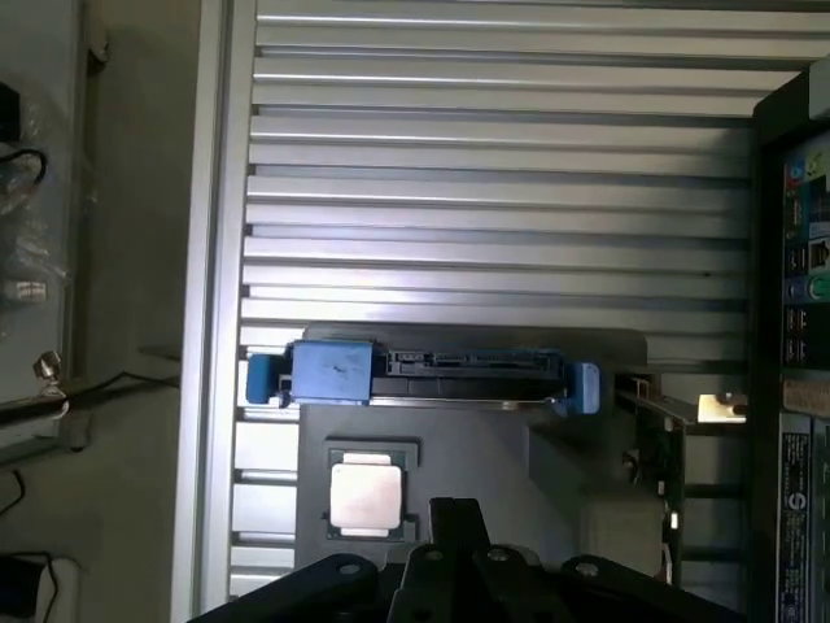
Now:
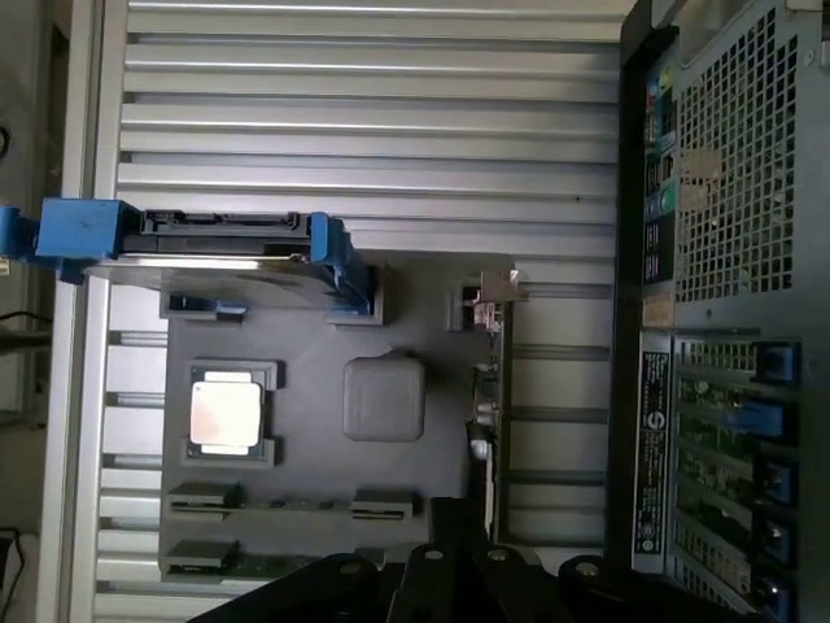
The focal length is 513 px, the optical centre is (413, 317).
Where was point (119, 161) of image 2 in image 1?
[245, 234]
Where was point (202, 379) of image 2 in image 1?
[341, 461]
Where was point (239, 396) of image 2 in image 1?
[380, 478]
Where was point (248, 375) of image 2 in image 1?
[387, 457]
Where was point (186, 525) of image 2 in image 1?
hidden
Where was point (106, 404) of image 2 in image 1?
[234, 482]
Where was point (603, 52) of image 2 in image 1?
[733, 127]
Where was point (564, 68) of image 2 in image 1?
[692, 143]
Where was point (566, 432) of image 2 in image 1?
[697, 508]
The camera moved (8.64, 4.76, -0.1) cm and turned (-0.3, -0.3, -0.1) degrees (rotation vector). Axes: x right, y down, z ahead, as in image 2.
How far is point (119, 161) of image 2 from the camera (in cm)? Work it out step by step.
In image 1: (245, 234)
Lens distortion: small
With the camera's turn undone = (245, 234) rotated by (0.3, 0.3, 0.1) degrees = (248, 231)
Shift in x = 248 − 119 = 129 px
Pixels from centre = 248 − 413 = -165 px
Depth = (focal length × move right − pixels from centre × move ahead) ÷ shift = (513 × 8.64 − (-165) × (-0.1)) ÷ 129 = (4432.32 − 16.5) ÷ 129 = 4415.82 ÷ 129 = 34.2 cm
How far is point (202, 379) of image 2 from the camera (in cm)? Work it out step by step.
In image 1: (341, 461)
Lens distortion: small
With the camera's turn undone = (341, 461) rotated by (0.3, 0.3, 0.1) degrees = (344, 458)
Shift in x = 344 − 202 = 142 px
Pixels from centre = 344 − 413 = -69 px
Depth = (focal length × move right − pixels from centre × move ahead) ÷ shift = (513 × 8.64 − (-69) × (-0.1)) ÷ 142 = (4432.32 − 6.9) ÷ 142 = 4425.42 ÷ 142 = 31.2 cm
